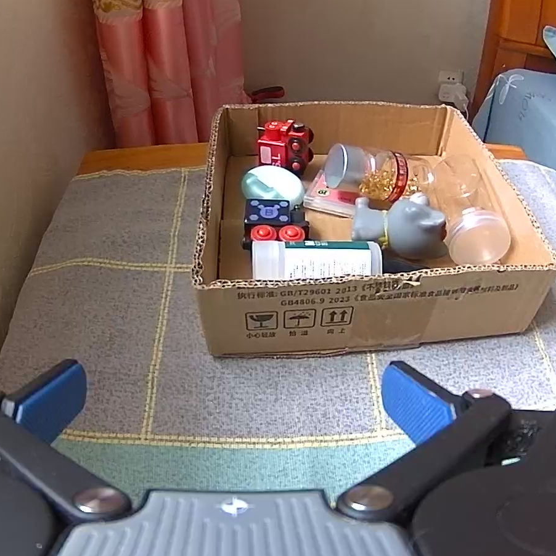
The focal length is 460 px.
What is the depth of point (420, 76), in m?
1.25
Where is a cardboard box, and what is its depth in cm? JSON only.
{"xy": [333, 315], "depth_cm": 28.9}
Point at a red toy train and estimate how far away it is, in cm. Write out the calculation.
Position in the image: (285, 140)
Edge pixels: (257, 146), (309, 147)
Span in pixels = sqrt((309 - 257)^2 + (147 - 146)^2) = 52 px
Real span ≈ 5.0 cm
Distance = focal length * real span / span in pixels = 460 * 5.0 / 52 = 44.2 cm
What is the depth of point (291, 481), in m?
0.26
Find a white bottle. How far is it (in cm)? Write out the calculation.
Position in the image: (275, 260)
Edge pixels: (252, 260), (381, 260)
Span in pixels = 381 - 252 = 129 px
Real span ≈ 8.2 cm
Distance = focal length * real span / span in pixels = 460 * 8.2 / 129 = 29.2 cm
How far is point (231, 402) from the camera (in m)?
0.30
